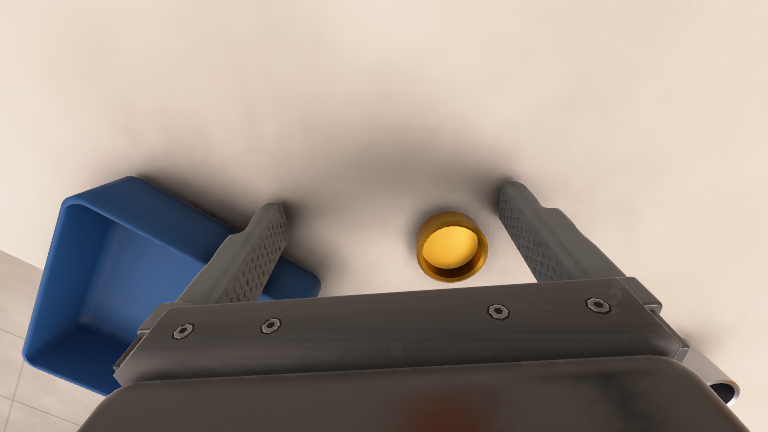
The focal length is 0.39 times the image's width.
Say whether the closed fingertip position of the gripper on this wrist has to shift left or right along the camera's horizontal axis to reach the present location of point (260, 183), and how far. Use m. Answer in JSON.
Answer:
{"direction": "left", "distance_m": 0.066}

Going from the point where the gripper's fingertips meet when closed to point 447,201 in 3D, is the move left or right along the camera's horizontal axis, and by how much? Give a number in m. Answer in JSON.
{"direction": "right", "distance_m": 0.029}

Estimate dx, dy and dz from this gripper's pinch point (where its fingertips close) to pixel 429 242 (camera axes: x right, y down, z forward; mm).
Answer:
(21, 17, 5)

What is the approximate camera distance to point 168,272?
18.1 cm

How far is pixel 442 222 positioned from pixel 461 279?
0.034m

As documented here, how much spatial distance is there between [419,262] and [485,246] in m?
0.034

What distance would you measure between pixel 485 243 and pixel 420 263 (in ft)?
0.110

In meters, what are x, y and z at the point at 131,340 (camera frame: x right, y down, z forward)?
(-0.159, 0.079, 0.201)

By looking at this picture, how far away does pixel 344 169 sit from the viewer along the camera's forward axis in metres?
0.157

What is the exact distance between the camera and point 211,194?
0.165 meters

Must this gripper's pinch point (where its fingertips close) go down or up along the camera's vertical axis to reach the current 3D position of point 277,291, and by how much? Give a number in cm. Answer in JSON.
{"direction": "down", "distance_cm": 3.9}

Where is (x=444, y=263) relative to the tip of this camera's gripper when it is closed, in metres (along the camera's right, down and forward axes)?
(0.030, 0.029, 0.009)

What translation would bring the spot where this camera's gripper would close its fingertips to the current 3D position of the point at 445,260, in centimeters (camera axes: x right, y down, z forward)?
(3.0, 2.7, 0.9)

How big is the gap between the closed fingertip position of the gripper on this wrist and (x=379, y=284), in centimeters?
4.7

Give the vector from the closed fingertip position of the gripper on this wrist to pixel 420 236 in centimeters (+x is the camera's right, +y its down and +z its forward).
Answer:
(1.5, 1.4, -0.4)

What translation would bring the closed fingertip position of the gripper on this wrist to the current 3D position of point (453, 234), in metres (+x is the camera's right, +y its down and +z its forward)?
(0.033, 0.013, 0.002)

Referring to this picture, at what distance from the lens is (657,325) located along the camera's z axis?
0.062 metres

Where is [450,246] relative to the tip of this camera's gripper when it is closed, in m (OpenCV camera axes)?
(0.032, 0.020, 0.005)

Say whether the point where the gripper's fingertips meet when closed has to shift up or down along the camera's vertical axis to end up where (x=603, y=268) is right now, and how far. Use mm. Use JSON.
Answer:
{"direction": "down", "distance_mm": 19}

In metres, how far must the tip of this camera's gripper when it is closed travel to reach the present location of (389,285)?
0.048
